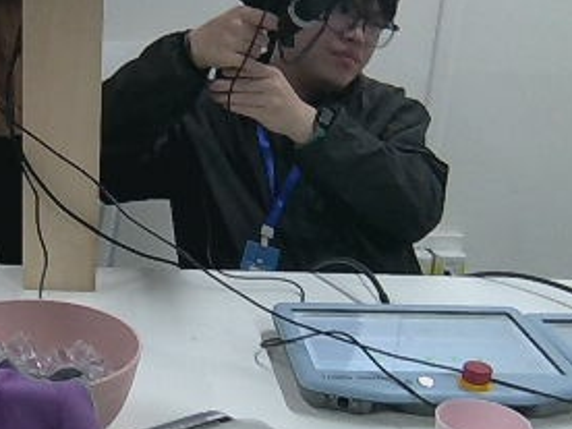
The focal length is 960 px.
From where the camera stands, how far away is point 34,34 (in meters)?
1.108

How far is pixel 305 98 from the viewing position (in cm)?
155.0

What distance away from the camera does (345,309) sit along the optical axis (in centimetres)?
114.7

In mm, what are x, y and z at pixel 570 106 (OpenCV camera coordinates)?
(758, -284, 2760)

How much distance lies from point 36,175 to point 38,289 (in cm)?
14.1

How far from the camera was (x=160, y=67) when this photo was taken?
1291 millimetres

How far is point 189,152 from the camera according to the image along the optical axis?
4.919ft

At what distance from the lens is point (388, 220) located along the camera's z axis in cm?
143.2

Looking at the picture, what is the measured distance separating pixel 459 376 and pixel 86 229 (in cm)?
47.8

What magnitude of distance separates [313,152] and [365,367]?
1.464ft

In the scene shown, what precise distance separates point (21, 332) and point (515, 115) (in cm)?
206.9

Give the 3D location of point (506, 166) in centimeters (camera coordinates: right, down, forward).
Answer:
(59.7, -12.6, 277.2)

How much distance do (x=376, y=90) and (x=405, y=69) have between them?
3.489ft

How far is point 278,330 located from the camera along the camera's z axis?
3.553 ft

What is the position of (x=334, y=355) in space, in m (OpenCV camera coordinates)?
(0.051, 0.149, 1.023)

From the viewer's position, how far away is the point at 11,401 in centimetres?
71.4

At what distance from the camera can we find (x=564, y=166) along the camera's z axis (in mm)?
2806
